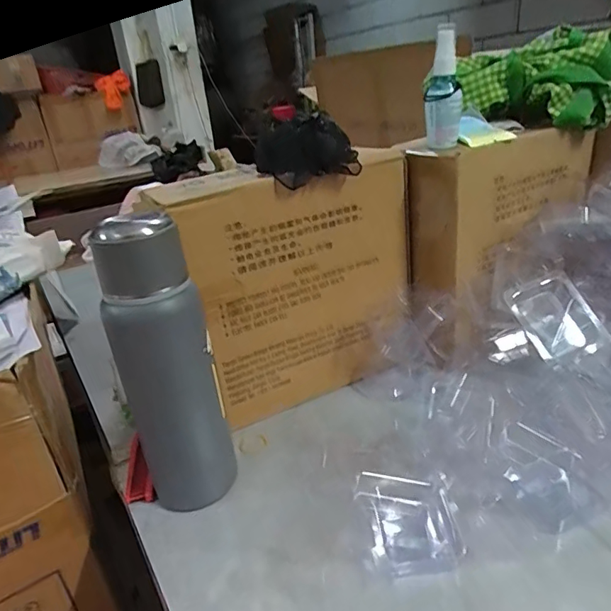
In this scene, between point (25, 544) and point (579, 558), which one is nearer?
point (579, 558)

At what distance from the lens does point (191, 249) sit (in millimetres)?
471

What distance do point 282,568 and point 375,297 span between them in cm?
32.7

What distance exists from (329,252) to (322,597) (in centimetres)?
33.7

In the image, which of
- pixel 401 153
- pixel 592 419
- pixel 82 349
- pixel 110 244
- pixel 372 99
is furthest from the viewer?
pixel 372 99

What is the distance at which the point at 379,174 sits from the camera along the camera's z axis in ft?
1.788

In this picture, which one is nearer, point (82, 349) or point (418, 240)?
point (418, 240)

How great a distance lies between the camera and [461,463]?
47.6 cm

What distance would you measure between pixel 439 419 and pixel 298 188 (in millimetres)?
290

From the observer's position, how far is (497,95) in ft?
2.084

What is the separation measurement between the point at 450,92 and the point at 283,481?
44.7 centimetres

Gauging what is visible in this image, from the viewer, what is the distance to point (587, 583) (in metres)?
0.367

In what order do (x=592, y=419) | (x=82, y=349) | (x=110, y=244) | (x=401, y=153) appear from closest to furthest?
(x=110, y=244) → (x=592, y=419) → (x=401, y=153) → (x=82, y=349)

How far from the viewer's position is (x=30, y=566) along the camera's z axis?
51.8 cm

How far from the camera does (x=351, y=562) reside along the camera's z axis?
1.294 feet

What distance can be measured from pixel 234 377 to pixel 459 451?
0.249 meters

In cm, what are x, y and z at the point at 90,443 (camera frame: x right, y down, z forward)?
(-50.8, 32.6, 115.3)

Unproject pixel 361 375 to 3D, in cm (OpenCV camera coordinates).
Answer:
(7.3, 9.1, 63.5)

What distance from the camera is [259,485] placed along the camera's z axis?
0.488 meters

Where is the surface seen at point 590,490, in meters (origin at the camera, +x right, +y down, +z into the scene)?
(0.252, 0.163, 0.432)

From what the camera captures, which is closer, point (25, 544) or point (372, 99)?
point (25, 544)

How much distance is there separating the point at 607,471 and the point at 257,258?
38.6cm

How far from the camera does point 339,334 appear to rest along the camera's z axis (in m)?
0.602
